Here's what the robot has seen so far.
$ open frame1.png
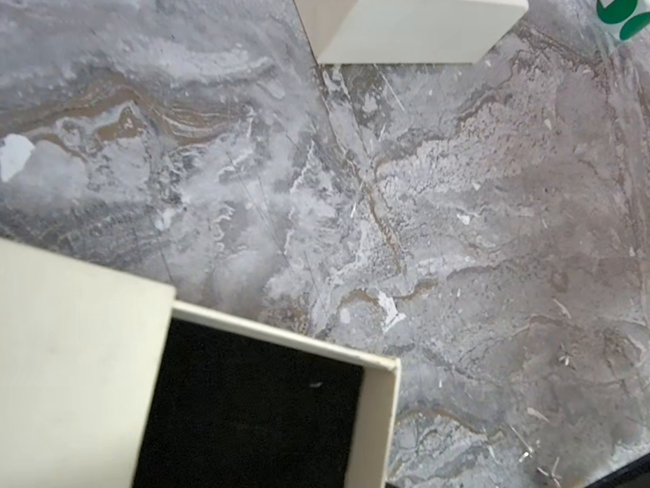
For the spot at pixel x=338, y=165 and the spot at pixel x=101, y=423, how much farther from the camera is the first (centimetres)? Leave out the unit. 9.2
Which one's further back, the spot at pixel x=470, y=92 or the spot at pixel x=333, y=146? spot at pixel x=470, y=92
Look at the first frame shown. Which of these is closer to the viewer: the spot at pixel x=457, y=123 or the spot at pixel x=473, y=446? spot at pixel x=473, y=446
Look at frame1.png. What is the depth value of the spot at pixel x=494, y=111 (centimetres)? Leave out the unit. 23.4
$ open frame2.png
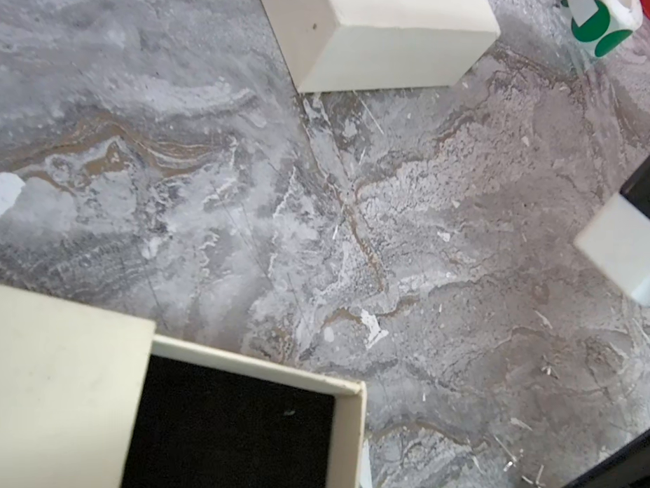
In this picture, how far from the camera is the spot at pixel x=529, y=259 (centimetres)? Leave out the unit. 22.9
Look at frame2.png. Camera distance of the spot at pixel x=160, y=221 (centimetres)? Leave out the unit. 15.8
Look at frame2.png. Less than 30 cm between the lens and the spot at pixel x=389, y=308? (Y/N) Y
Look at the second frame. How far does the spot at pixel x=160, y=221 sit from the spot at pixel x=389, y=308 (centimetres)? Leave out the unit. 8.5
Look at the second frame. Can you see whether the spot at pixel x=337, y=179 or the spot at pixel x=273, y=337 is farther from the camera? spot at pixel x=337, y=179
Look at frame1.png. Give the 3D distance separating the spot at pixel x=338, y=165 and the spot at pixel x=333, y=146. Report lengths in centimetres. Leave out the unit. 0.7
